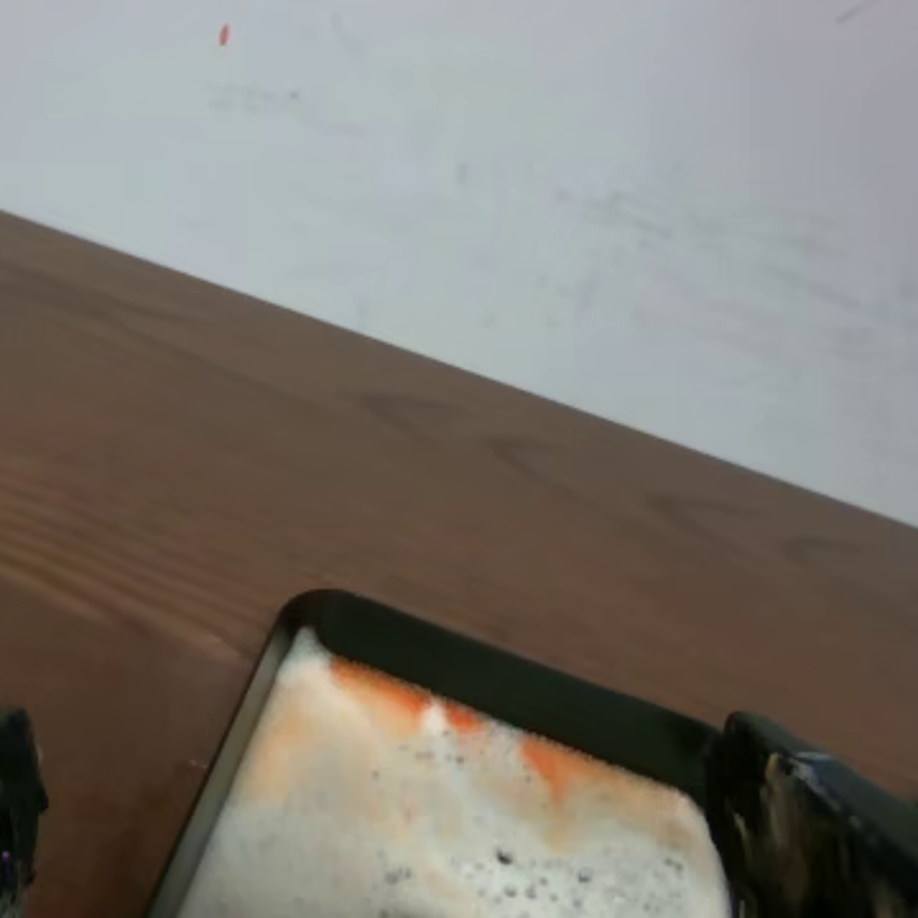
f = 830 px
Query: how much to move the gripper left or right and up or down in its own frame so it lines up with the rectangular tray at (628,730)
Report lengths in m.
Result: The gripper should go 0.096 metres right and 0.156 metres down.
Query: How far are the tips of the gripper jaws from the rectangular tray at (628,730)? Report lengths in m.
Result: Something like 0.246 metres.
